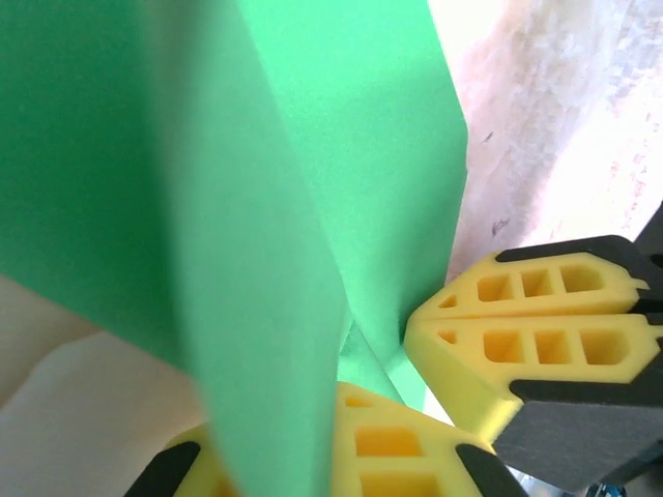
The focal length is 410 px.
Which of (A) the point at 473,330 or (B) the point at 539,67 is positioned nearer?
(A) the point at 473,330

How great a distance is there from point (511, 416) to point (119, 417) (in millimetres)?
80

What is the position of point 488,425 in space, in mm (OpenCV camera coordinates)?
(37, 40, 92)

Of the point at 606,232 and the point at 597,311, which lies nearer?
the point at 597,311

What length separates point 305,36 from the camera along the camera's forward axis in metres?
0.075

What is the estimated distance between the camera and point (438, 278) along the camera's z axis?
138 millimetres

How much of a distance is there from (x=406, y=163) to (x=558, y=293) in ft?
0.173

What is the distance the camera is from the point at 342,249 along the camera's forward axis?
0.100 meters

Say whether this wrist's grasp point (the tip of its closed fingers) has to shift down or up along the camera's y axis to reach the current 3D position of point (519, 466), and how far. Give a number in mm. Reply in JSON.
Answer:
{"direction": "down", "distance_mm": 20}

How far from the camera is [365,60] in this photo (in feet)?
0.286

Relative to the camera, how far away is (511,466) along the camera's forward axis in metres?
0.103

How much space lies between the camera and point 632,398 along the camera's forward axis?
80 millimetres

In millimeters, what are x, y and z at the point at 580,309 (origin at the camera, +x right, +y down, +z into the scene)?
(64, 14, 101)

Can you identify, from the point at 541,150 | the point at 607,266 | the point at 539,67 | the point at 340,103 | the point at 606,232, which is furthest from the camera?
the point at 606,232

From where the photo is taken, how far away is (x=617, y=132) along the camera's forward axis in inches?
9.87

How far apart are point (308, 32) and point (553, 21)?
0.383 feet

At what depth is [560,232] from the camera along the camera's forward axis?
228 mm

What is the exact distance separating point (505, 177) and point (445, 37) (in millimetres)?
68

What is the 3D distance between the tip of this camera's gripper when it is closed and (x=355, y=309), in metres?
0.026

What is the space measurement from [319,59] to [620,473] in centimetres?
11.7

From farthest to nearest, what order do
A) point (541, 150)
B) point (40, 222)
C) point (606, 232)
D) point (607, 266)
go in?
point (606, 232) → point (541, 150) → point (607, 266) → point (40, 222)

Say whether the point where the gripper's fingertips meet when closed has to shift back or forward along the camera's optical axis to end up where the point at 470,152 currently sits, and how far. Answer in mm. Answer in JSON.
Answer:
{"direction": "forward", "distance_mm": 37}

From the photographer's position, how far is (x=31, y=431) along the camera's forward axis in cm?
6.2

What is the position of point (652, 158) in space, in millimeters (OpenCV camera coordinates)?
(294, -84, 362)

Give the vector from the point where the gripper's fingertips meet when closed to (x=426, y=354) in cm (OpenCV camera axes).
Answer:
(2.7, -0.6, 1.7)
